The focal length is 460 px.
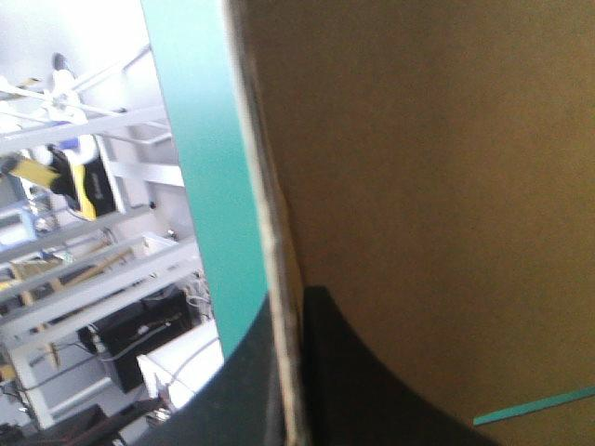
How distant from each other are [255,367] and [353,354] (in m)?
0.018

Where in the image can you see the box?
(418, 167)

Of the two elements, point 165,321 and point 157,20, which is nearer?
point 157,20

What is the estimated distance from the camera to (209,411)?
67 mm

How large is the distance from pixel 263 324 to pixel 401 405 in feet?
0.118

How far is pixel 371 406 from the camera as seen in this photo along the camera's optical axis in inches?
2.64

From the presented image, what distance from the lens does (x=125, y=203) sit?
2.908 meters

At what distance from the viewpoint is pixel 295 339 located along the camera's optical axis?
101 mm

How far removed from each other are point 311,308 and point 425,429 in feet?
0.147

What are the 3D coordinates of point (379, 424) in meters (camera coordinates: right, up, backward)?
(0.011, -0.030, -0.062)

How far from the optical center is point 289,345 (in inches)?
3.55

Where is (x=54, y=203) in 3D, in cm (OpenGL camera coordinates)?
(-163.6, -1.9, -316.8)

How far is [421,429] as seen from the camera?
0.197 feet

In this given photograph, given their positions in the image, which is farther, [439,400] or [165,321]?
[165,321]

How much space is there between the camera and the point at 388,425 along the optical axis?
6.2 cm

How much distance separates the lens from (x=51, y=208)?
316.7cm

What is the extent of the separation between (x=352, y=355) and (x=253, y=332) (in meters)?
0.021
